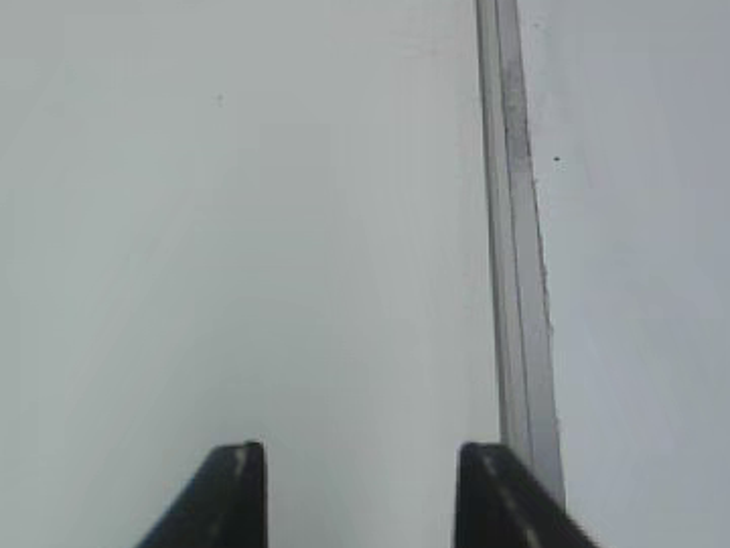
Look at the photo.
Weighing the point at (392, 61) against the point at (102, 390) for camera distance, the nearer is the point at (102, 390).
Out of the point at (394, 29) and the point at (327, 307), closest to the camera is the point at (327, 307).
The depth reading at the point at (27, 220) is 43.5 cm.
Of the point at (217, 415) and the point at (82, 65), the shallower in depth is the point at (217, 415).
